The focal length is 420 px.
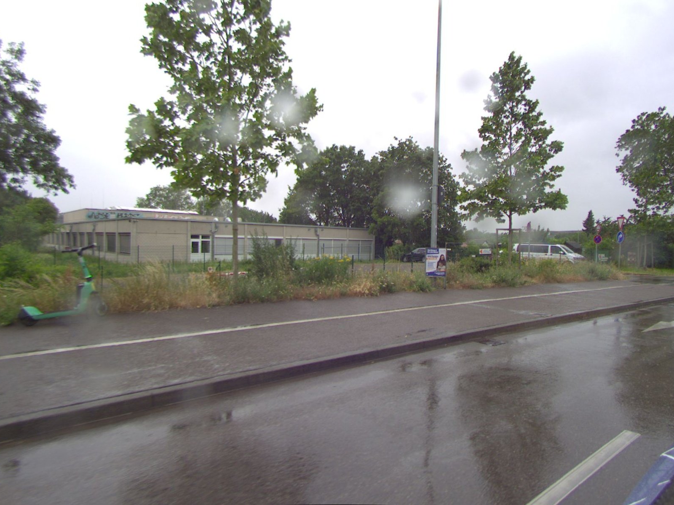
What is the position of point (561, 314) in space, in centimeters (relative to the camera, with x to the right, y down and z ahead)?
(495, 133, 920)

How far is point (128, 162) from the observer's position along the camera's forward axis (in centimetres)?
869

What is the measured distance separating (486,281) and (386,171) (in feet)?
134

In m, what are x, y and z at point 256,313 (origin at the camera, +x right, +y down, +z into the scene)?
(-1.50, 1.10, 7.84)

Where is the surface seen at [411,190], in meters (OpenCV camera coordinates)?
(9.20, -7.37, 51.37)

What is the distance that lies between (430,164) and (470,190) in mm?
36214

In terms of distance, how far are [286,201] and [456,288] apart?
61.9m

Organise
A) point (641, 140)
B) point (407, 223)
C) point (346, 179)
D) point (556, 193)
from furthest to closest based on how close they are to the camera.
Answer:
point (346, 179)
point (407, 223)
point (641, 140)
point (556, 193)

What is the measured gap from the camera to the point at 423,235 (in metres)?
53.2

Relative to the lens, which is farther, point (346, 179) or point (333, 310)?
point (346, 179)

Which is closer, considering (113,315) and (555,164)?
(113,315)

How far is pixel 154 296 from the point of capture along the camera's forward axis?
8.05 metres

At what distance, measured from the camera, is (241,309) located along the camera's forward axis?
8.18 metres

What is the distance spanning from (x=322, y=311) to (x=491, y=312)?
12.2ft

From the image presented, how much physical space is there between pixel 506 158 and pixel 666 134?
2990cm

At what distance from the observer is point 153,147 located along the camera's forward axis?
29.6 feet

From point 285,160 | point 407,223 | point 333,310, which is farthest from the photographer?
point 407,223

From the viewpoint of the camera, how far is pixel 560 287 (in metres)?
14.4

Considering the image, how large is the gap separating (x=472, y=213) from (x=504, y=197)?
2.16 meters

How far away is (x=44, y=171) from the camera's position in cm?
2881

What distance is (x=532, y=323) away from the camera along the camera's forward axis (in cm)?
845

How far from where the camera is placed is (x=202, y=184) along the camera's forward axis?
10.0 metres

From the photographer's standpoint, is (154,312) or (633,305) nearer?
(154,312)
